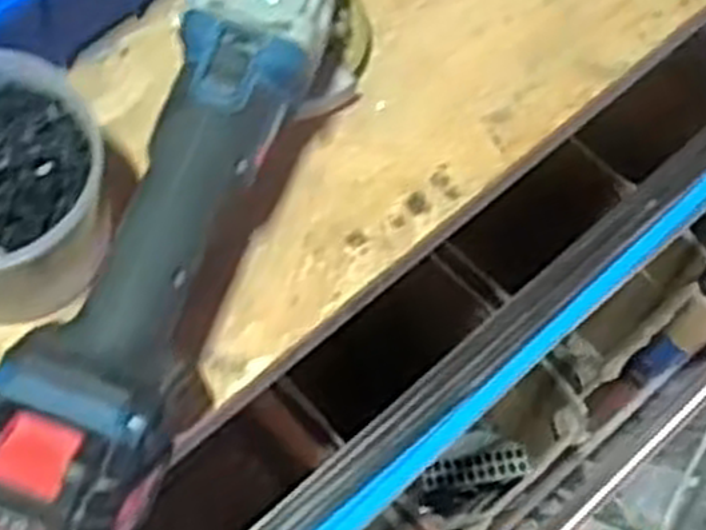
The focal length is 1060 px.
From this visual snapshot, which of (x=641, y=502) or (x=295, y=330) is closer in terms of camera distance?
(x=295, y=330)

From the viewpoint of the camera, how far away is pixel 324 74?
599 mm

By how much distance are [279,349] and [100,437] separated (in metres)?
0.157

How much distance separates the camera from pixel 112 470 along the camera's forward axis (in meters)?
0.423

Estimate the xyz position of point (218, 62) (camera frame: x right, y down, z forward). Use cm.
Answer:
(-6.6, -10.0, 51.7)

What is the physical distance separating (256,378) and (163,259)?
0.340 ft

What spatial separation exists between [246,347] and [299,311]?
0.035 metres

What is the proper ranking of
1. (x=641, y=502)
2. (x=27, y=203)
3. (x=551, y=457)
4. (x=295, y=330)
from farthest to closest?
(x=641, y=502) > (x=551, y=457) > (x=295, y=330) > (x=27, y=203)

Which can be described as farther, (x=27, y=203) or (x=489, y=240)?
(x=489, y=240)

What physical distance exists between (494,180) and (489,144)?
0.024m

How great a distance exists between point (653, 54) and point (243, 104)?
28.9 centimetres

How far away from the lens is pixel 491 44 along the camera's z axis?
655 mm

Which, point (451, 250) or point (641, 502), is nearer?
point (451, 250)

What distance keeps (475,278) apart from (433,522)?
0.233 m

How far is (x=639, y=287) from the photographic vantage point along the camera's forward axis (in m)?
1.198

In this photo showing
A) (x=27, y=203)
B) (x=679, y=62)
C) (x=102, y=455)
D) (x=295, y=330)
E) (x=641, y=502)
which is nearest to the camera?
(x=102, y=455)

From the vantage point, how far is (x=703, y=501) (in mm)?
1458

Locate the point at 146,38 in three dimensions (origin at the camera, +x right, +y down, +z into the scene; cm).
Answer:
(-12.5, -13.7, 63.2)

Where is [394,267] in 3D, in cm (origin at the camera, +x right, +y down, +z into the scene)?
(2.3, 0.1, 60.2)

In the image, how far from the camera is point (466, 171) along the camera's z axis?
0.618 metres

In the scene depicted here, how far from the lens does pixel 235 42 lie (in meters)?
0.518

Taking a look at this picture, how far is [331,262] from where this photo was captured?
1.926ft

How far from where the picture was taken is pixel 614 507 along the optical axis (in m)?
1.445
